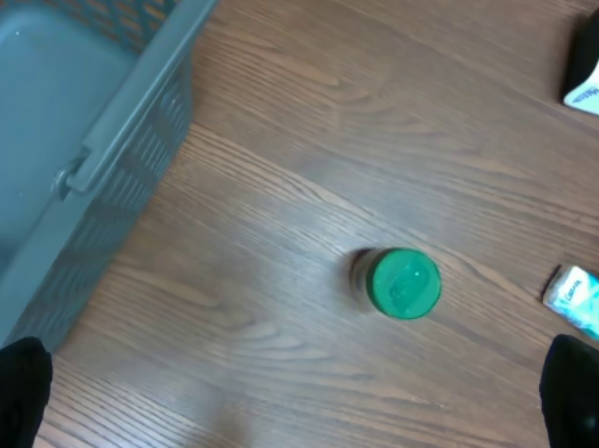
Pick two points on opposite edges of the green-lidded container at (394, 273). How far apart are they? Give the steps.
True span ≈ 6.3 cm
Edges: (396, 249), (396, 318)
Apparent span = 318 - 249 = 69 px
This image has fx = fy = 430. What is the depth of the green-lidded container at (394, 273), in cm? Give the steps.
Depth = focal length * true span / apparent span = 430 * 6.3 / 69 = 39.3 cm
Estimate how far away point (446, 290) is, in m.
0.483
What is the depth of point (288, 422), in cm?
45.5
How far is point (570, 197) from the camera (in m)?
0.507
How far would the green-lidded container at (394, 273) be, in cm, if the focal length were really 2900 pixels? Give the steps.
Depth = focal length * true span / apparent span = 2900 * 6.3 / 69 = 264.8 cm
